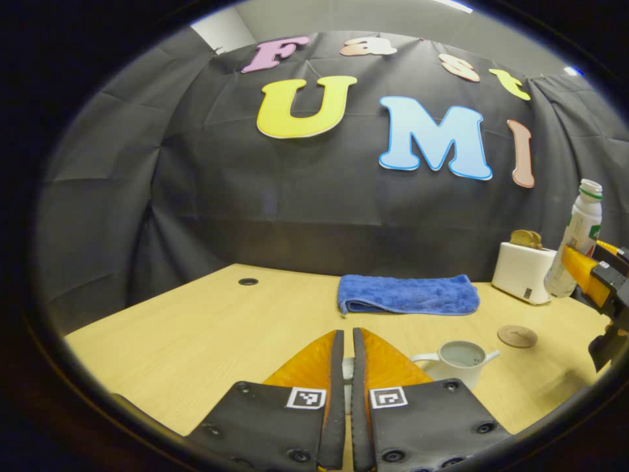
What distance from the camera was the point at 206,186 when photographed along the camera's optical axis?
691mm

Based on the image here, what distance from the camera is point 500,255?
52.0cm

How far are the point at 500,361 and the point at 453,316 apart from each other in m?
0.21

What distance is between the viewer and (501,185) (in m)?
0.52

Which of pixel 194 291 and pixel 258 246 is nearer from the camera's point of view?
pixel 194 291

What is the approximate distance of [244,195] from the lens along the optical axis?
692 millimetres

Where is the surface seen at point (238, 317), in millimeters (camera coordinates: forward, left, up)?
(388, 164, -186)

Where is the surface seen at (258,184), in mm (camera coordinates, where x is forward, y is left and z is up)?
(679, 193, 194)

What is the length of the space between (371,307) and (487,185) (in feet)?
2.00

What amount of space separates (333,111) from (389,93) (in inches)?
9.43

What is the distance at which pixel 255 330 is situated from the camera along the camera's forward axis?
349 millimetres

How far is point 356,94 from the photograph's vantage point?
0.59 metres

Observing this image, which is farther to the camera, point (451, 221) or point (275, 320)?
point (451, 221)

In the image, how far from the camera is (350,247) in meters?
0.67

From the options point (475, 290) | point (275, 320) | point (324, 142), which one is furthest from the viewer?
point (324, 142)

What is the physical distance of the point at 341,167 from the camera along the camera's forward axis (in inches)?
25.07

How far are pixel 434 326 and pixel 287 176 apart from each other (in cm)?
63.2

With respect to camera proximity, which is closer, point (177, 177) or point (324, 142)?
point (324, 142)

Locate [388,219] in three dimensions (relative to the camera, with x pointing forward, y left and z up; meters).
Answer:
(0.629, -0.229, 0.058)

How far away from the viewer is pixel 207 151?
66.1cm

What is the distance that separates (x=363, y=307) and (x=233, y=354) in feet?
1.00

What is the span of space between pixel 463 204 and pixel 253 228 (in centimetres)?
72.2

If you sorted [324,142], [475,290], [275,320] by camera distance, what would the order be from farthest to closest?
[324,142]
[475,290]
[275,320]
